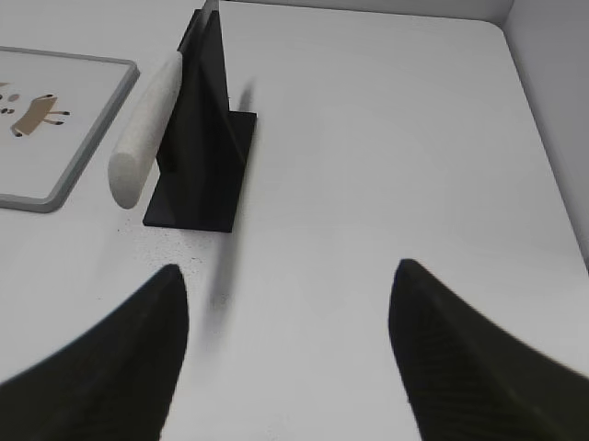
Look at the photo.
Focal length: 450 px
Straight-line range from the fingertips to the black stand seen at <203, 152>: 29 cm.
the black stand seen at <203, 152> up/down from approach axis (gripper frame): 5 cm down.
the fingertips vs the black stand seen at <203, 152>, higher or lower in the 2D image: Lower.
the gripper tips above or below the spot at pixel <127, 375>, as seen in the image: Above.
